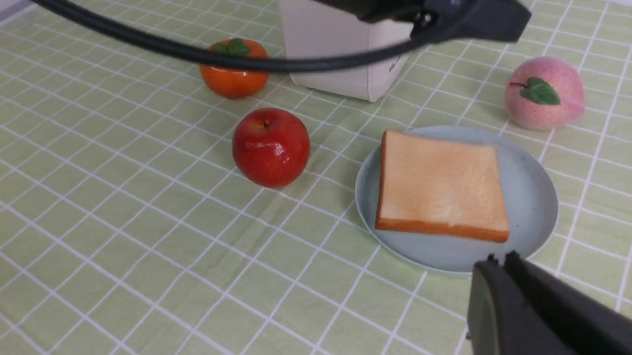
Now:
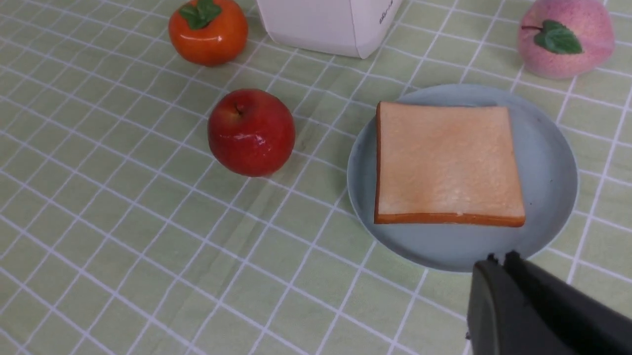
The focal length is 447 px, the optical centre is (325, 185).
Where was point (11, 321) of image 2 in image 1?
[6, 302]
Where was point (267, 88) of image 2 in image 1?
hidden
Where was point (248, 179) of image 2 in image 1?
[260, 190]
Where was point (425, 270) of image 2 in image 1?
[424, 274]
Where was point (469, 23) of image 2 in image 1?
[462, 85]
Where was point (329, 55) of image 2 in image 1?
[339, 99]
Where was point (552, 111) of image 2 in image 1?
[535, 154]
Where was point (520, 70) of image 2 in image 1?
[506, 122]
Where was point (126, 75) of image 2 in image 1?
[150, 99]
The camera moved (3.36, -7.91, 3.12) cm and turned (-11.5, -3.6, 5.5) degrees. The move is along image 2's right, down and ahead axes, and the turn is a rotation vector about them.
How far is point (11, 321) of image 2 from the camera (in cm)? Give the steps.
Same point in image 1: (6, 302)
Lens distortion: small
Corrected for the turn = (6, 302) rotated by (11.5, 3.6, -5.5) degrees = (64, 233)
Disparity in y = 233 - 321 = -88 px
Pixels from centre = 233 - 185 = 48 px
Depth = (focal length * move down - pixels from centre * move ahead) / disparity = (447 * (-7.91) - 48 * 3.12) / (-88) = (-3535.77 - 149.76) / (-88) = -3685.53 / (-88) = 41.9 cm
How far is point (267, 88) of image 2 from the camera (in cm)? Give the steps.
Same point in image 1: hidden, so can't triangulate
Estimated depth: about 50.7 cm
